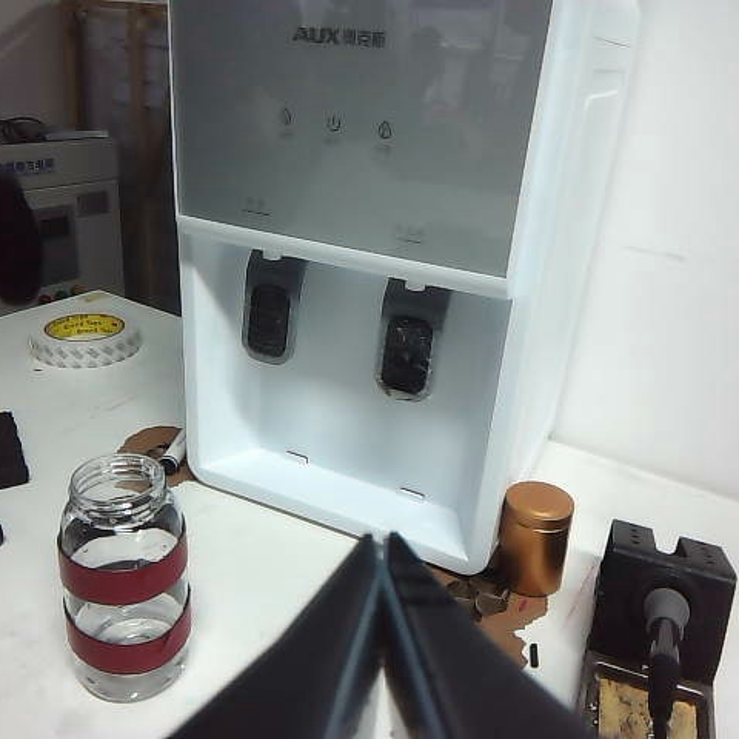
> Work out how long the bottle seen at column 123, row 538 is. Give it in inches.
Lengthwise, the bottle seen at column 123, row 538 comes in at around 5.2 inches.
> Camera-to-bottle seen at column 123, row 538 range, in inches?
The bottle seen at column 123, row 538 has a depth from the camera of 13.6 inches.
